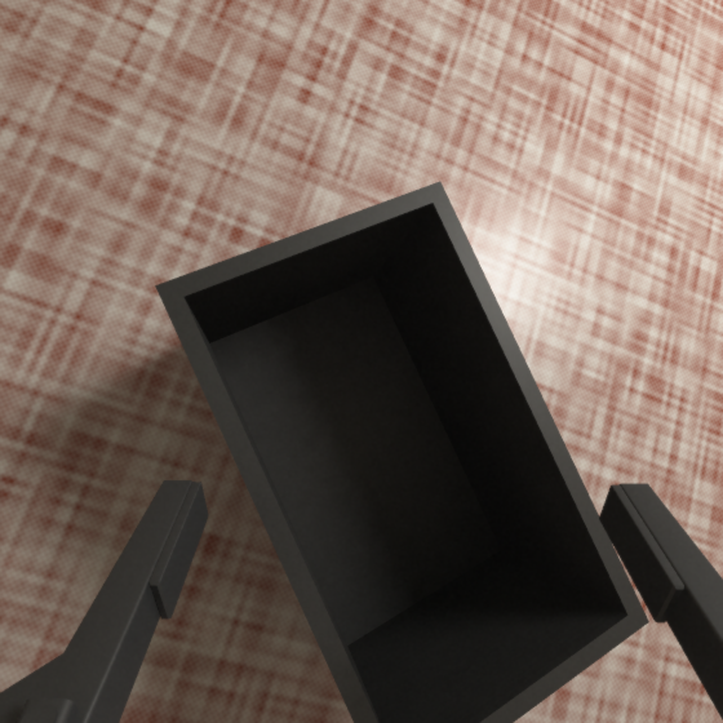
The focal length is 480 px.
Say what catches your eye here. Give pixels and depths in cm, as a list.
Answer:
- bin (406, 465): 22.5 cm

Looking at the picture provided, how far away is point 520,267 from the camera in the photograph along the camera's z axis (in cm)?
25.6

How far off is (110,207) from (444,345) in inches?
6.31

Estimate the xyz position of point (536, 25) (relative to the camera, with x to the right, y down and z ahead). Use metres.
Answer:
(0.102, -0.196, 0.279)

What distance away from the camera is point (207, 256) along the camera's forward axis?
0.722ft

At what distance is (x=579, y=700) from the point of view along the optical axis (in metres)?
0.232

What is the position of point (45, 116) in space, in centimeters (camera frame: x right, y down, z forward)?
(-14.1, -10.9, 21.2)

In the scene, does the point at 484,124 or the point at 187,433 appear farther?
the point at 484,124

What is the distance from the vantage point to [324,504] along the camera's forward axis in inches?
8.45

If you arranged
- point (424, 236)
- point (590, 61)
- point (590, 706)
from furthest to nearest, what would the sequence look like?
1. point (590, 61)
2. point (590, 706)
3. point (424, 236)

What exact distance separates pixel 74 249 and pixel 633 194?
29.7 centimetres

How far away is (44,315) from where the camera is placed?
0.663 ft

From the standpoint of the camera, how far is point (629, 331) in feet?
0.871

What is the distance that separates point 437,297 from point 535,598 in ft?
0.395

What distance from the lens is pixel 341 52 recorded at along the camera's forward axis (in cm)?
24.9

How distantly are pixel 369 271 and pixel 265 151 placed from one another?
0.265 ft

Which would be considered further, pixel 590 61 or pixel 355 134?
pixel 590 61

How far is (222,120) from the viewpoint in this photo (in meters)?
0.230
